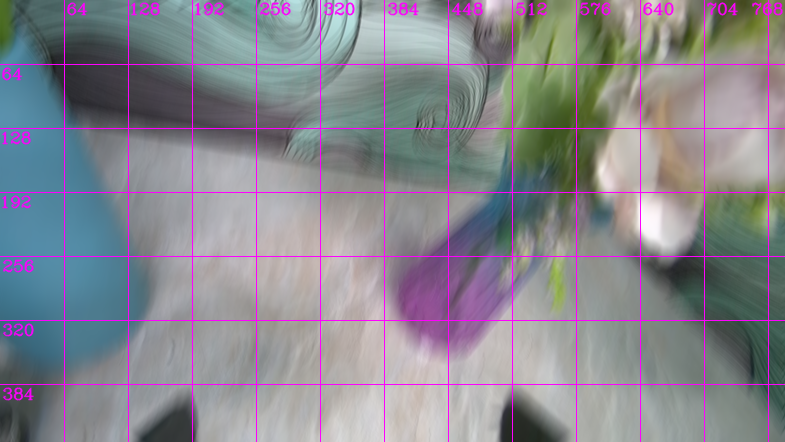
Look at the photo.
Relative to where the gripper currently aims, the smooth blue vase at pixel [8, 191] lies 15.7 cm to the left and 4.0 cm up.
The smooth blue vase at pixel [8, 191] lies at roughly 14.2 cm from the camera.
